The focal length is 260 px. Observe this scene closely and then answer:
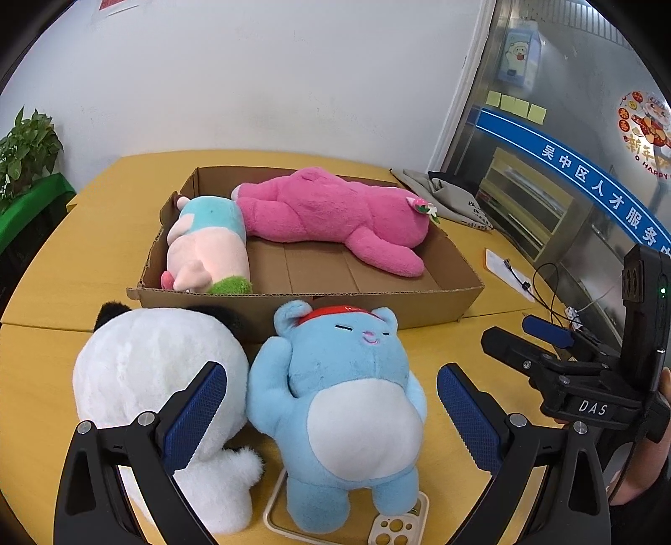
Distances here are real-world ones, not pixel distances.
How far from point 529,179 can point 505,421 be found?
40.64 inches

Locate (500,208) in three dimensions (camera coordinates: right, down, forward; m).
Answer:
(0.687, -0.323, 0.845)

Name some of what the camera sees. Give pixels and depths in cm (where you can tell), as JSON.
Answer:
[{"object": "cardboard box", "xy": [420, 304], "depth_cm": 31.4}, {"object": "bench", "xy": [42, 377]}, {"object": "blue bear", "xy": [344, 403], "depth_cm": 16.4}, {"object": "white plush", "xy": [150, 356], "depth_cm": 12.5}]

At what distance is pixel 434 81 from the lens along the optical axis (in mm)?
731

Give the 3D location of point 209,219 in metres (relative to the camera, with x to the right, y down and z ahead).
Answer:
(-0.139, -0.079, 0.266)

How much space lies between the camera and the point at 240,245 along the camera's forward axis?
0.274 m

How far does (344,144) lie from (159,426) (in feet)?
3.385

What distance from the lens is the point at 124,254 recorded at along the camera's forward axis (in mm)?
321

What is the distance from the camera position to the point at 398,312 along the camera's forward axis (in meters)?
0.310

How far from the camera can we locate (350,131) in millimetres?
854

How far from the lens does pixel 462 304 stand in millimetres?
354

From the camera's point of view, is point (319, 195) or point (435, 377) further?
point (319, 195)

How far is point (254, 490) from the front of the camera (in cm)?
17.2

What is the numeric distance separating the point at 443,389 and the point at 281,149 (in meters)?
0.963

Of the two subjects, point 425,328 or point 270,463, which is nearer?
point 270,463

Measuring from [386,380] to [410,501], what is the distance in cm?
11.4

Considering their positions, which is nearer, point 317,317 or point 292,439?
point 292,439

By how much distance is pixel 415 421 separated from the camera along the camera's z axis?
177 millimetres
